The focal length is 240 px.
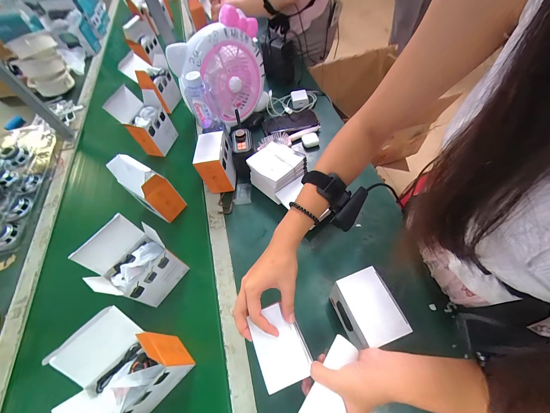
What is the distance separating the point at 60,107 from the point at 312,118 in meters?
0.909

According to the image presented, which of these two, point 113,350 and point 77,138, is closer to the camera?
point 113,350

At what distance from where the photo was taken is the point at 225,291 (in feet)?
1.573

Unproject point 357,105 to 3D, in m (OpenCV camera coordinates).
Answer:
(0.375, -0.454, 1.073)

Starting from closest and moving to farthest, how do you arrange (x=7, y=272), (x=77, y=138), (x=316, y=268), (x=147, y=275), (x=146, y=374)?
(x=146, y=374) → (x=147, y=275) → (x=316, y=268) → (x=7, y=272) → (x=77, y=138)

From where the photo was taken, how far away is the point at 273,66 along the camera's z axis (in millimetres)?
829

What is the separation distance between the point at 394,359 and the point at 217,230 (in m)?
0.412

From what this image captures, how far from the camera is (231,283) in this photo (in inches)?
19.16

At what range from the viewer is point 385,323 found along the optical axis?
32.3 cm

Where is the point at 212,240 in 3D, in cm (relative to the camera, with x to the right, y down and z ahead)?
(-14.2, 7.7, 54.2)

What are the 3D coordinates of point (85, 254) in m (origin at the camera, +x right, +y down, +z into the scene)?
(-0.312, 0.079, 0.391)

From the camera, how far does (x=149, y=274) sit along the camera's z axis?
0.422 metres

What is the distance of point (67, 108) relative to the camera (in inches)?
33.96

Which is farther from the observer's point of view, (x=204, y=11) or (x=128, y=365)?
(x=204, y=11)

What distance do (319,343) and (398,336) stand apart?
0.508ft

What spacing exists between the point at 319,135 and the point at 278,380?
59.4 centimetres

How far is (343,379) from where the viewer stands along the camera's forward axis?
0.269m

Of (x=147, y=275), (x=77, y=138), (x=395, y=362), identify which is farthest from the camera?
(x=77, y=138)

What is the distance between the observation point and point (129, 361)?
1.148ft

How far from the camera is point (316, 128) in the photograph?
69.2cm

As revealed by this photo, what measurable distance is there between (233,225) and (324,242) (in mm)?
213

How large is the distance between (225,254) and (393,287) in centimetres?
34.8

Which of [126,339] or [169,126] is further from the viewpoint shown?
[169,126]
